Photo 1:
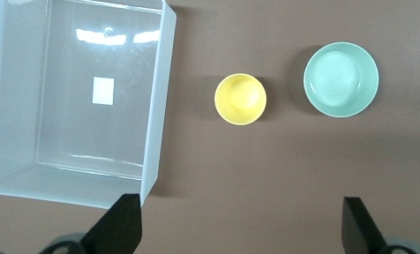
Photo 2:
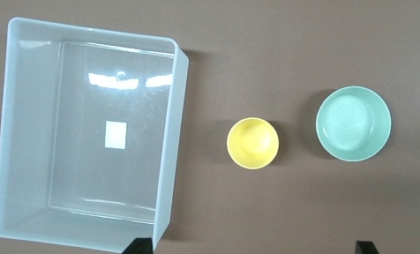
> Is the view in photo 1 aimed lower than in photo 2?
yes
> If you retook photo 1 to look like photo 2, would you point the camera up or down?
up
